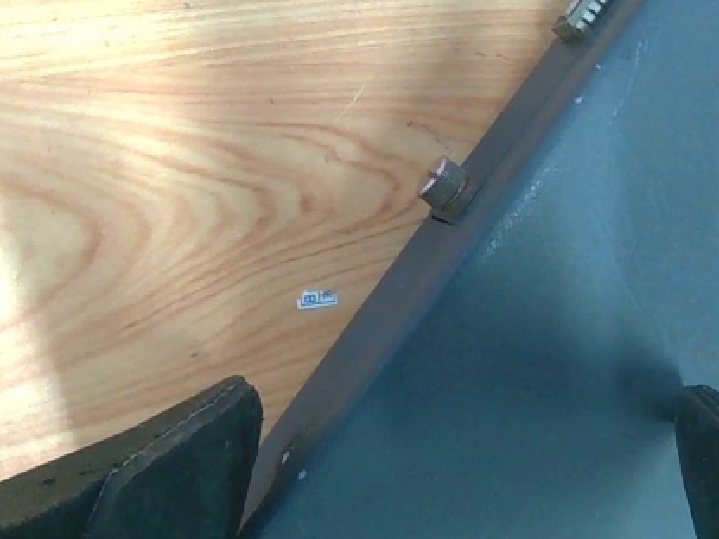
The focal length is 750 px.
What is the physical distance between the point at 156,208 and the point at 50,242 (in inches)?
0.84

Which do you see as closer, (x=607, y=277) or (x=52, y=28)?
(x=607, y=277)

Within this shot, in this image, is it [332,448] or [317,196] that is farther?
[317,196]

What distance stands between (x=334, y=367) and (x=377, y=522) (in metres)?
0.033

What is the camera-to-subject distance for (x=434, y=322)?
4.90 inches

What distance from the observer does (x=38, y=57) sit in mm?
154

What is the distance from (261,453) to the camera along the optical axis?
0.152 metres

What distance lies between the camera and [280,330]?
0.560ft

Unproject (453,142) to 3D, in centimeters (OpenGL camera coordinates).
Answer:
(2.2, 2.9, -17.0)

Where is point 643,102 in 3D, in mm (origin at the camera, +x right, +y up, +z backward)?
(50, 29, -126)

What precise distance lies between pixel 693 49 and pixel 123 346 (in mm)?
128

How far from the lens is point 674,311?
0.440 ft

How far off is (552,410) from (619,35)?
0.221 feet

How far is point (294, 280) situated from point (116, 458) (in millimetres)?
73

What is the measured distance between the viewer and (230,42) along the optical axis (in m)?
0.159

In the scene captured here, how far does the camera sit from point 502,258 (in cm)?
12.5

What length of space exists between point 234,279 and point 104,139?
0.124ft

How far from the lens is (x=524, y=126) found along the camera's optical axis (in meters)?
0.139

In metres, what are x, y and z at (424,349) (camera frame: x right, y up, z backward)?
(0.011, -0.014, -0.125)

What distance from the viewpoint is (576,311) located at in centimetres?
12.9
